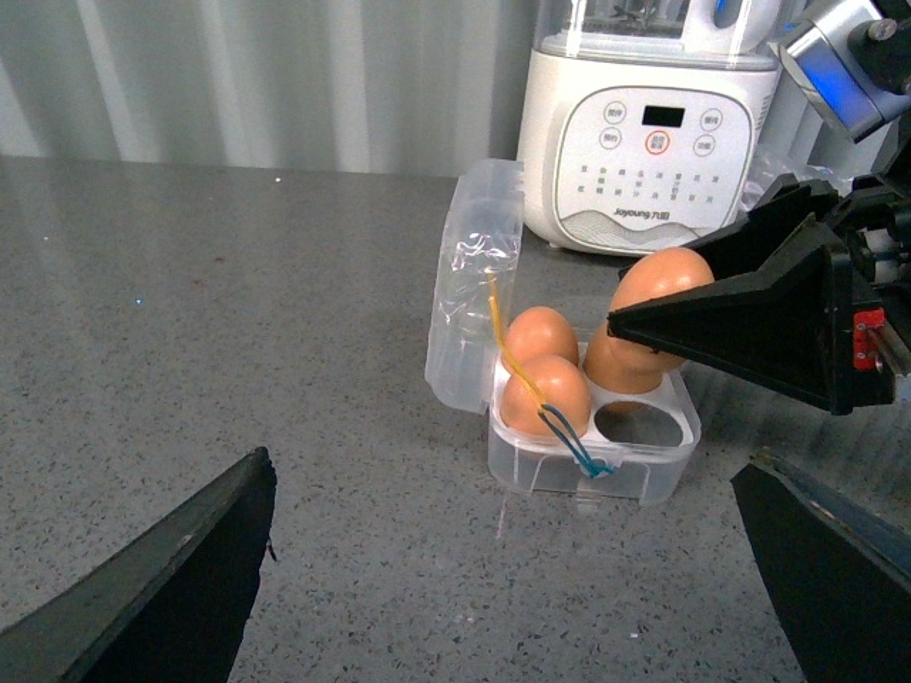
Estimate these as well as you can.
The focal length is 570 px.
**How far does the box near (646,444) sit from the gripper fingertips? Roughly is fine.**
19 centimeters

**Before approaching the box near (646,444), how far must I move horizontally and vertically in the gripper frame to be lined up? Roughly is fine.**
right: 8 centimeters and down: 11 centimeters

